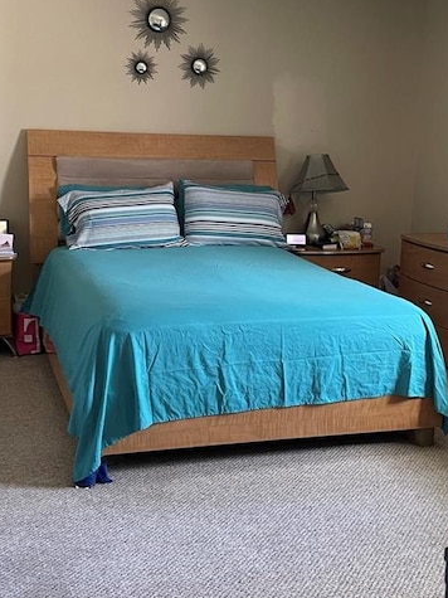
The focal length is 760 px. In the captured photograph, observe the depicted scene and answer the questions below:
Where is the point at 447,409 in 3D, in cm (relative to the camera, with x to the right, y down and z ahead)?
(94, 46, 326)

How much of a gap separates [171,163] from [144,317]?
2123 mm

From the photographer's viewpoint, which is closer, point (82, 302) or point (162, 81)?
point (82, 302)

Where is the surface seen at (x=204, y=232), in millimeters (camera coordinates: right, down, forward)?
(-118, -405, 4540)

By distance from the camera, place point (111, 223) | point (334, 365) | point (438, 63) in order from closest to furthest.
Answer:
1. point (334, 365)
2. point (111, 223)
3. point (438, 63)

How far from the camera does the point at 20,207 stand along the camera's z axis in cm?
469

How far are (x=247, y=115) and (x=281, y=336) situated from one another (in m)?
2.46

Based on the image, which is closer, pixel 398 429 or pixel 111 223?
pixel 398 429

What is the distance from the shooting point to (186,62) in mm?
4797

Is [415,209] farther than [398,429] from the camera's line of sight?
Yes

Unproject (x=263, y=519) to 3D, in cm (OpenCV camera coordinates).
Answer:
(14, 76, 270)

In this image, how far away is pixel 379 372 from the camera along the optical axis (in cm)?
316

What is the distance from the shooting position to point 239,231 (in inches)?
180

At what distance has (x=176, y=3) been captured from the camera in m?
4.68

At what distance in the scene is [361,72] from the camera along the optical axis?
5.20 meters

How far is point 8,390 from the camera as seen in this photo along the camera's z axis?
12.5 ft

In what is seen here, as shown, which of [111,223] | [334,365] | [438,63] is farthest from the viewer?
[438,63]

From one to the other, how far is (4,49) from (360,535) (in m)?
3.44

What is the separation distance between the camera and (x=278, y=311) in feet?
10.1

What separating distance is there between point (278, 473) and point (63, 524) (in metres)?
0.88

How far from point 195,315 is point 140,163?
6.71ft

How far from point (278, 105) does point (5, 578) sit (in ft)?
12.0

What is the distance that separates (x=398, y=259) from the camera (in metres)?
5.56
